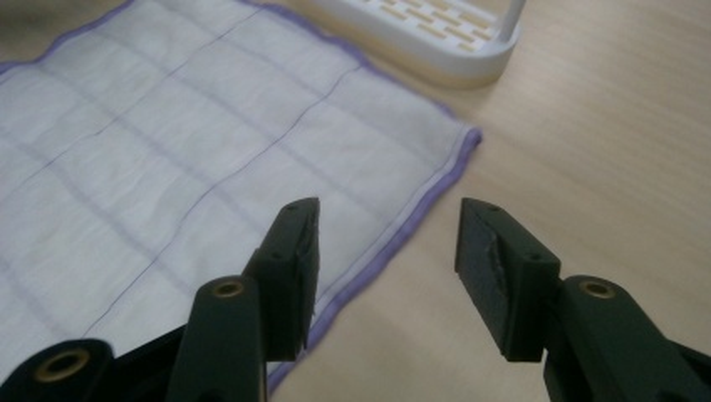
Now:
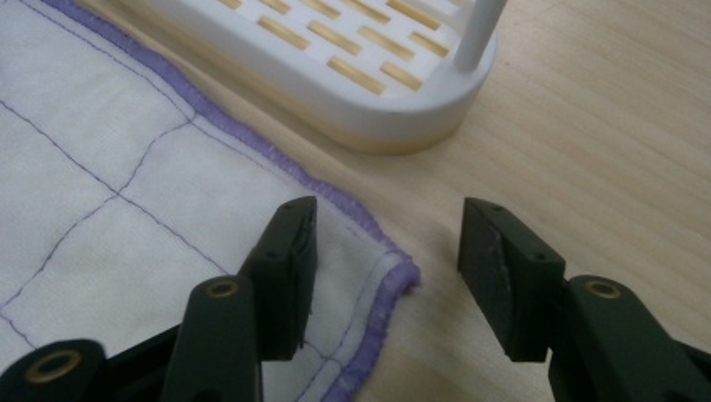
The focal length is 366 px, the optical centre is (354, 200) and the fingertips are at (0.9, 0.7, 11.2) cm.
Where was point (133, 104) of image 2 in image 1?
[327, 60]
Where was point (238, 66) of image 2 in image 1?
[382, 39]
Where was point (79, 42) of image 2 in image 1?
[295, 32]
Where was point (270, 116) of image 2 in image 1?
[398, 69]
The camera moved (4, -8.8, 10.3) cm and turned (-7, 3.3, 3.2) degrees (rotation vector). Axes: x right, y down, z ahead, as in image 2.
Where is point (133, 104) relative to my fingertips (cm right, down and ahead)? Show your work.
Match in image 1: (327, 60)
Lens distortion: small
Corrected for the turn = (327, 60) rotated by (7, -3.3, -3.2) degrees = (294, 7)
Disparity in x = 294 − 133 = 161 px
Pixels from centre = 294 − 354 = -60 px
Depth = (focal length × move right − pixels from centre × move ahead) ÷ disparity = (366 × 4 − (-60) × 10.3) ÷ 161 = (1464 − (-618)) ÷ 161 = 2082 ÷ 161 = 12.9 cm
Right of the camera = (x − centre x) × depth ÷ focal length = (133 − 354) × 12.9 ÷ 366 = -7.8 cm
Down from the camera = (y − centre y) × depth ÷ focal length = (104 − 200) × 12.9 ÷ 366 = -3.4 cm
Offset = (right, down, depth) − fingertips = (-7.8, -3.4, 12.9) − (0.9, 0.7, 11.2) = (-8.7, -4.1, 1.7) cm
Would the fingertips close on that exact spot? no
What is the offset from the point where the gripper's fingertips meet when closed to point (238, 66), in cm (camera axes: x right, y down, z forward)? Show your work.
Match in image 1: (382, 39)
Lens distortion: small
Corrected for the turn = (382, 39) rotated by (7, -3.3, -3.2) degrees = (351, -18)
Disparity in x = 351 − 238 = 113 px
Pixels from centre = 351 − 354 = -3 px
Depth = (focal length × move right − pixels from centre × move ahead) ÷ disparity = (366 × 4 − (-3) × 10.3) ÷ 113 = (1464 − (-30.9)) ÷ 113 = 1494.9 ÷ 113 = 13.2 cm
Right of the camera = (x − centre x) × depth ÷ focal length = (238 − 354) × 13.2 ÷ 366 = -4.2 cm
Down from the camera = (y − centre y) × depth ÷ focal length = (66 − 200) × 13.2 ÷ 366 = -4.8 cm
Offset = (right, down, depth) − fingertips = (-4.2, -4.8, 13.2) − (0.9, 0.7, 11.2) = (-5.1, -5.5, 2.0) cm
Would the fingertips close on that exact spot? no
